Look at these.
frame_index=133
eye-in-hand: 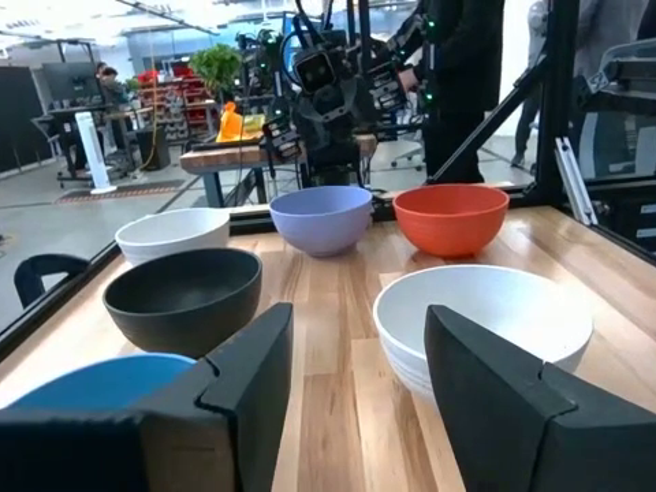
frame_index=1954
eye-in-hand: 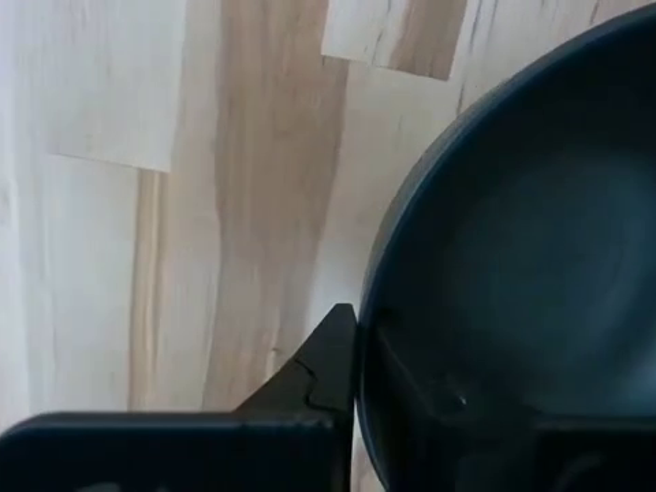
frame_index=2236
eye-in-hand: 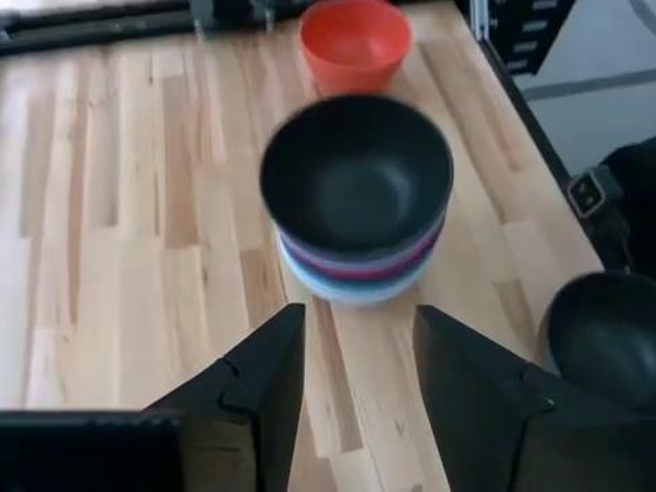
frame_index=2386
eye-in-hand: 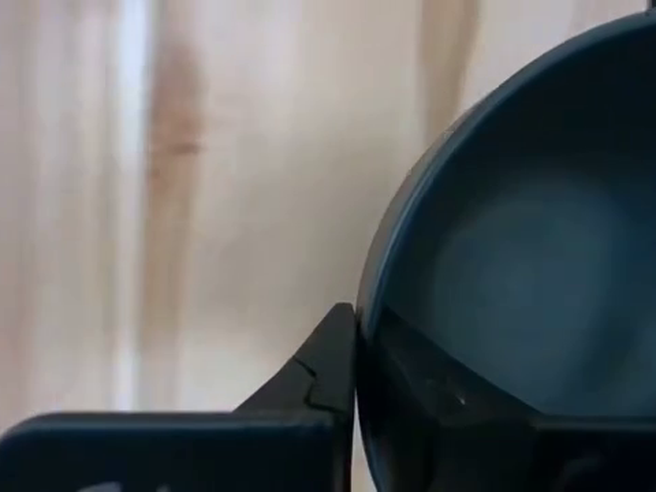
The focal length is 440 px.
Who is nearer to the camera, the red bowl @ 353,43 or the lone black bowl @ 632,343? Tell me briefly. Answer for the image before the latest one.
The lone black bowl is closer.
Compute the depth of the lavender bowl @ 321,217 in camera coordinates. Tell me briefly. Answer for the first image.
The camera is 565 mm from the lavender bowl @ 321,217.
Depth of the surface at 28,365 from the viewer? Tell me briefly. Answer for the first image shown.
Somewhere near 434 mm.
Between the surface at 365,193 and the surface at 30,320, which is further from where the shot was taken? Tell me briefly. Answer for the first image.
The surface at 365,193 is the more distant one.
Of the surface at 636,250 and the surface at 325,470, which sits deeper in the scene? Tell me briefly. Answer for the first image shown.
Farther: the surface at 636,250
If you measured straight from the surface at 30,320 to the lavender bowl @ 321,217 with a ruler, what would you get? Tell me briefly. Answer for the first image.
About 360 mm apart.
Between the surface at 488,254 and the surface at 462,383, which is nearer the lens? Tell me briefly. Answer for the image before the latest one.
The surface at 462,383, I think.
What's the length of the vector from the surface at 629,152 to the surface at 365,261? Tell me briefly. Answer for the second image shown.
Looks like 86 mm.
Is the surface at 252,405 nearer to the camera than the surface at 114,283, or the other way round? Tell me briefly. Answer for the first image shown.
It looks like the surface at 252,405 is nearer.
